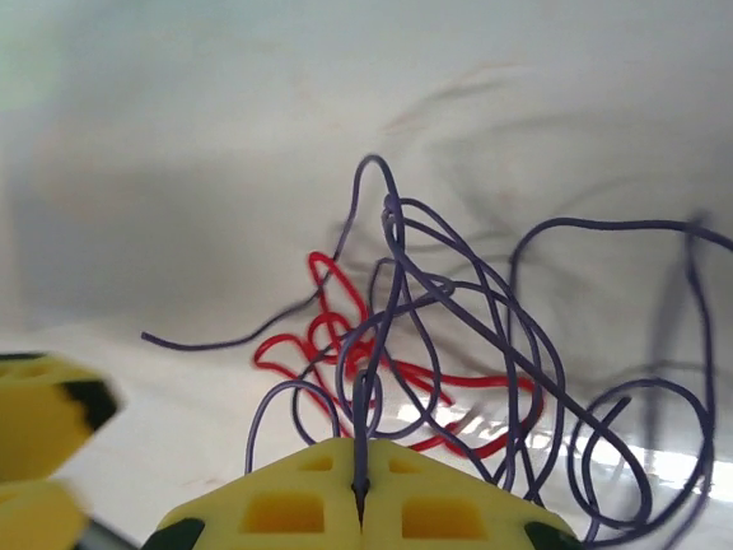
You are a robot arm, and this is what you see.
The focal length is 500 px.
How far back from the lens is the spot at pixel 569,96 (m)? 0.126 m
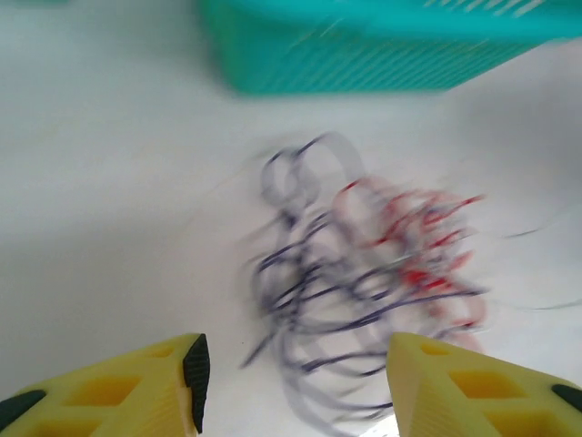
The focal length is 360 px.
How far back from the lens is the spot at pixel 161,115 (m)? 0.211 m
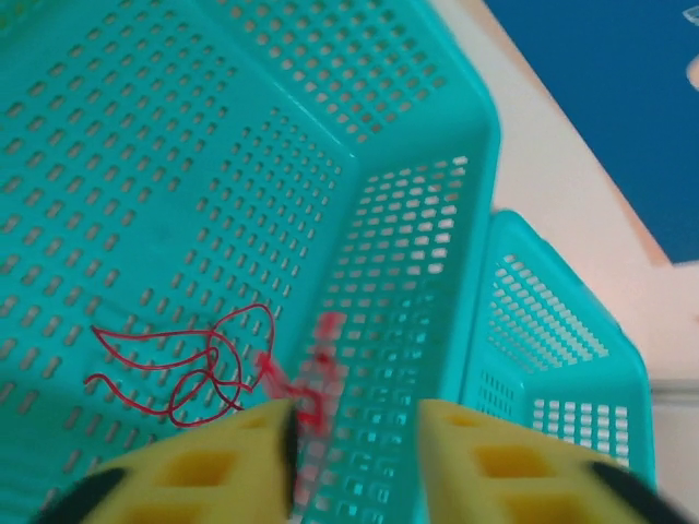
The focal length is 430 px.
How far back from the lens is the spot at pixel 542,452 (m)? 0.068 m
